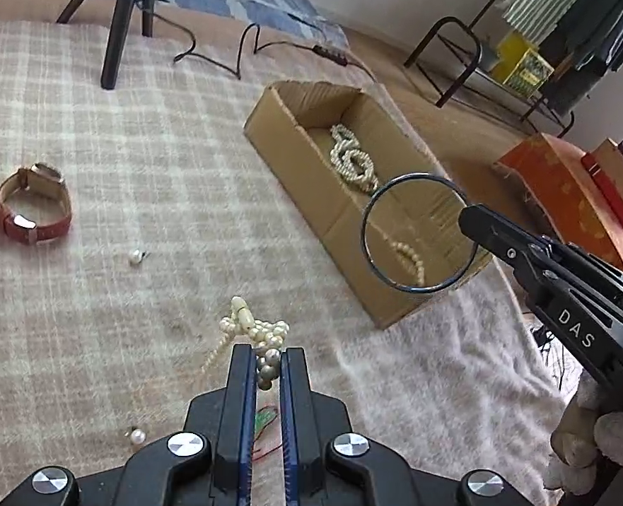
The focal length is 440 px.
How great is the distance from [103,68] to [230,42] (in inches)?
9.09

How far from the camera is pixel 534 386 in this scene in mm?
465

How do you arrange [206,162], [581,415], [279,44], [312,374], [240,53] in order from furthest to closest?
[279,44]
[240,53]
[206,162]
[312,374]
[581,415]

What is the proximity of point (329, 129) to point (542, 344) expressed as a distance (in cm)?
94.3

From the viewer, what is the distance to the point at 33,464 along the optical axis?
0.183 m

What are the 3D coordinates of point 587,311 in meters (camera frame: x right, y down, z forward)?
(0.118, 0.025, 0.157)

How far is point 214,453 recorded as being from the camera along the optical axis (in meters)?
0.074

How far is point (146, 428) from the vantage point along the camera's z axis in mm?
232

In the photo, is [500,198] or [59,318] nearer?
[59,318]

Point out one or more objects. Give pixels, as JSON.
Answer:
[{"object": "pearl necklace", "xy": [246, 330]}]

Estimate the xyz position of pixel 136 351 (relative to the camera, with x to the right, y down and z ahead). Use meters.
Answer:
(-0.110, 0.063, 0.257)

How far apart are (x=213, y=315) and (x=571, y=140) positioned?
3368 mm

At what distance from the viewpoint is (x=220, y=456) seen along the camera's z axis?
7.3cm

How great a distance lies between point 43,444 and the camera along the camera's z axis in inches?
7.58

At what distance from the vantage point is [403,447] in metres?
0.325

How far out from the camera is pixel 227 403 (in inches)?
3.48

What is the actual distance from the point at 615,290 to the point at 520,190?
5.720 feet

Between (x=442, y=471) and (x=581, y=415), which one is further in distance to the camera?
(x=442, y=471)
